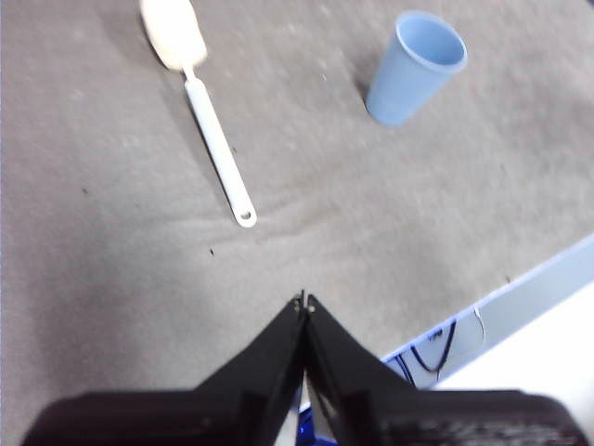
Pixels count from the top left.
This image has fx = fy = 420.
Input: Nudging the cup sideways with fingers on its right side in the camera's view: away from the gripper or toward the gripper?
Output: toward the gripper
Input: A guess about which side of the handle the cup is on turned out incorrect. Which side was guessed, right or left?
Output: left
